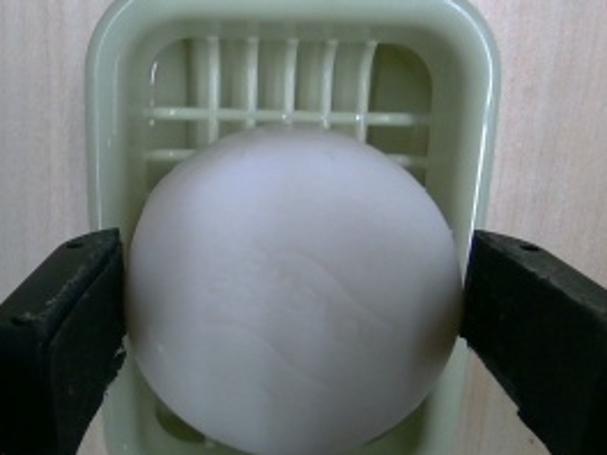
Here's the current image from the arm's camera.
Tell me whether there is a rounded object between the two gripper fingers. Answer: Yes, there is a rounded object between the gripper fingers.
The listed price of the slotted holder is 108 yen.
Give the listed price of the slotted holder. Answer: 108 yen
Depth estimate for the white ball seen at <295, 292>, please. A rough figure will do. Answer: Looks like 3 in.
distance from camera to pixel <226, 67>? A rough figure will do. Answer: I'd say 4 in.
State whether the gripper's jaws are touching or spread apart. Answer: spread apart
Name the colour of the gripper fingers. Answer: black
